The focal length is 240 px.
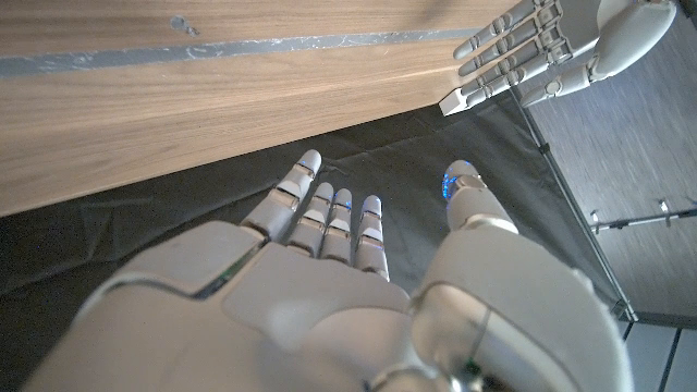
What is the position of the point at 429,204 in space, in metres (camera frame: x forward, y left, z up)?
(0.632, -0.201, 0.001)

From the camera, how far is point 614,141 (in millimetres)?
1315

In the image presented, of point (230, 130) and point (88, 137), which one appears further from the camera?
point (230, 130)

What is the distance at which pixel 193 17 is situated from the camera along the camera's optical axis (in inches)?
8.32

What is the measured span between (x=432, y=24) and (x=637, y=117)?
1599 mm

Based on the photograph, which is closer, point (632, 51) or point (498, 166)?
point (632, 51)

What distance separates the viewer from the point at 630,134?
126.3 centimetres

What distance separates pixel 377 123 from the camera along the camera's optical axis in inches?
25.57

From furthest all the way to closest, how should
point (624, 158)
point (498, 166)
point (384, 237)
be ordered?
point (624, 158) > point (498, 166) > point (384, 237)

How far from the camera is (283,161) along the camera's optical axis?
1.697 feet

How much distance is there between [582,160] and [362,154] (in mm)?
1601

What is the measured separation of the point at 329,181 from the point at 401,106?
28.4cm

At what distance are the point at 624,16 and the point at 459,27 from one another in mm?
236

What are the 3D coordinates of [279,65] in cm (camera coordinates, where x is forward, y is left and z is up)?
(31.0, 9.4, 16.4)

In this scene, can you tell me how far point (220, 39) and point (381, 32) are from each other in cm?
21.2

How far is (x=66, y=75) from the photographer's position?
0.208 meters

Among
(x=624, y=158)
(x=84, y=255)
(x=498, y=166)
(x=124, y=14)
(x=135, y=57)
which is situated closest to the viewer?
(x=124, y=14)

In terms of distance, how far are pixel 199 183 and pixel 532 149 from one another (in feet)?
3.292

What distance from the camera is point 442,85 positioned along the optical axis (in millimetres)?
645

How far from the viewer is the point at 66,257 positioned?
36.9 centimetres

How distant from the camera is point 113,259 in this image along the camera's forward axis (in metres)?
0.387

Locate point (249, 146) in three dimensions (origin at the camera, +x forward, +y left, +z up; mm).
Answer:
(472, 201, 105)
